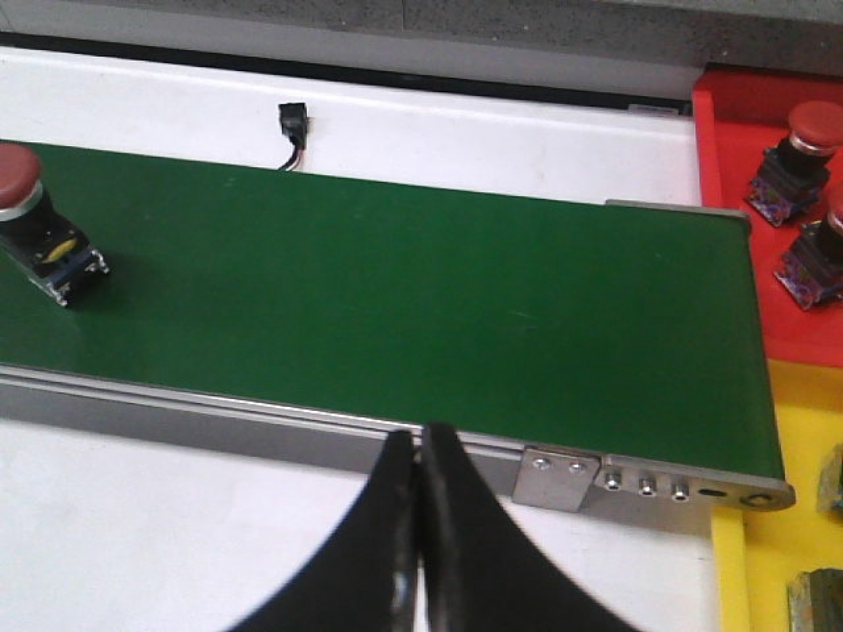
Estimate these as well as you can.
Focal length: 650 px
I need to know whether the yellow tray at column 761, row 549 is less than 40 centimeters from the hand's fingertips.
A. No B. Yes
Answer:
B.
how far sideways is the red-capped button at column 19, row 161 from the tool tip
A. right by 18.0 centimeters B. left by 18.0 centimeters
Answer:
B.
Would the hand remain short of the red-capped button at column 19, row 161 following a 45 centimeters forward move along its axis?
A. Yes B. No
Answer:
B.
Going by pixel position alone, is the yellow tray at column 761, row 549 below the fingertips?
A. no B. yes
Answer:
B.
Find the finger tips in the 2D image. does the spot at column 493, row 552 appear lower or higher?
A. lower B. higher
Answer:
A.
